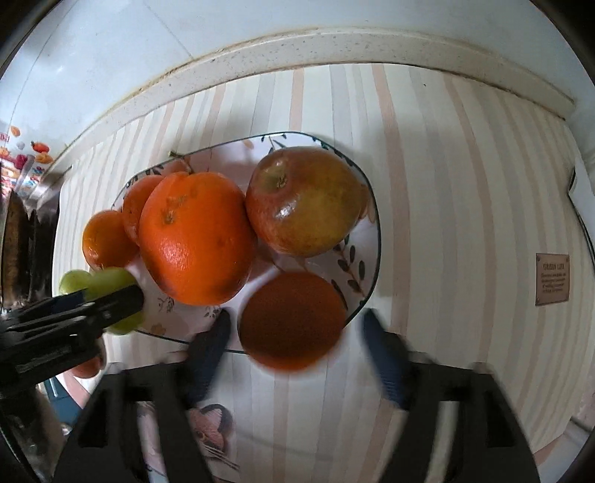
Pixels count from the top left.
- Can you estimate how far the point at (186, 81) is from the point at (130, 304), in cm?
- approx 26.3 centimetres
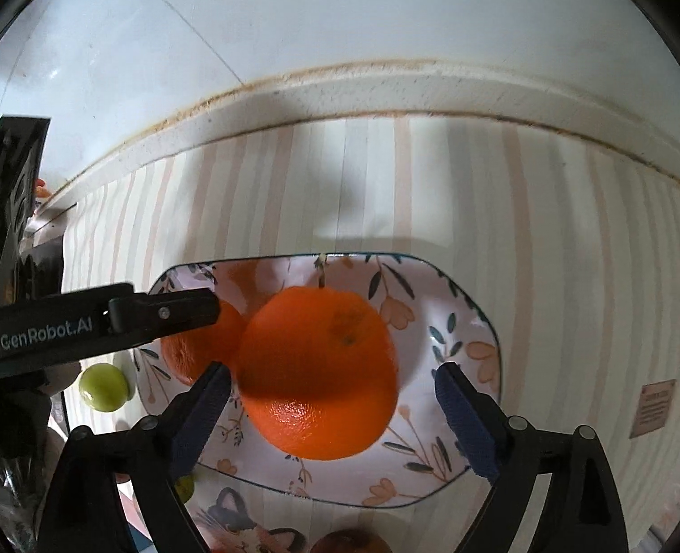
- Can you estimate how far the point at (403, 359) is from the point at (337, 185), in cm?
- approx 12.7 centimetres
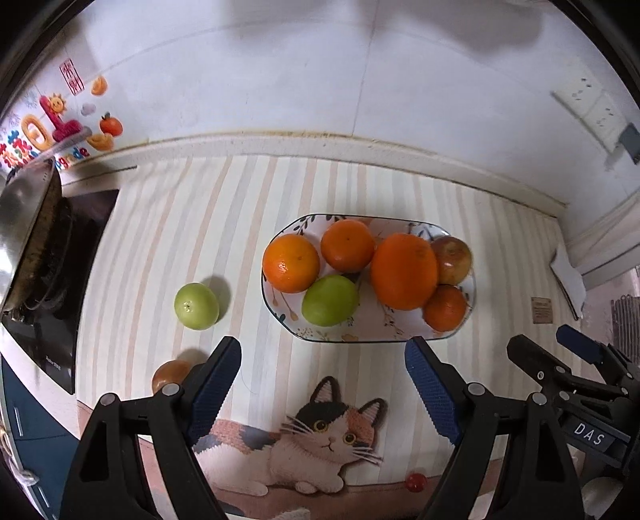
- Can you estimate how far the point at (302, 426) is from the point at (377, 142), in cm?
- approx 41.5 centimetres
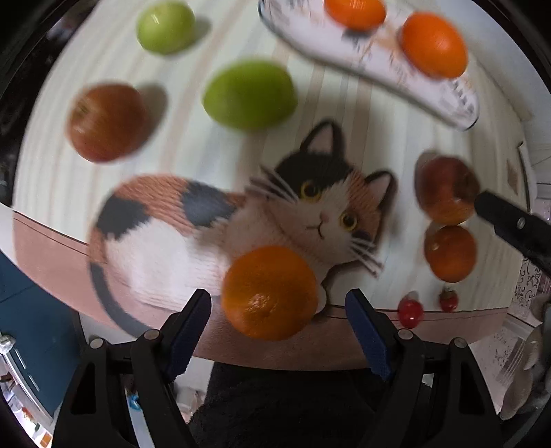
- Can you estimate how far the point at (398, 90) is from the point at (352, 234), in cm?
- approx 15.4 centimetres
